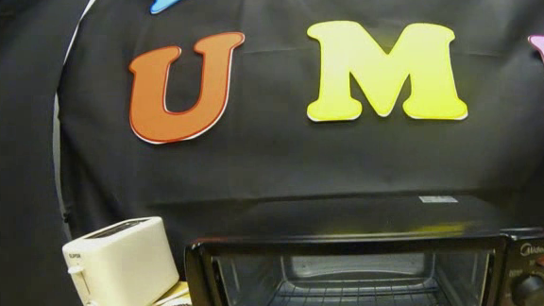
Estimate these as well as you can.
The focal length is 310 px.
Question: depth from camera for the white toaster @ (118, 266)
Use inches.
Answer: 16 inches

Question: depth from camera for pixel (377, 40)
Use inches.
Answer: 23 inches

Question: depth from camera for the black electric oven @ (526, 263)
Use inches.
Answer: 6 inches

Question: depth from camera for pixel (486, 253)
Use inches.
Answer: 7 inches

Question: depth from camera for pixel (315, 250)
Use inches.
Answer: 8 inches

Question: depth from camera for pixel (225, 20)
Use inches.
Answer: 27 inches

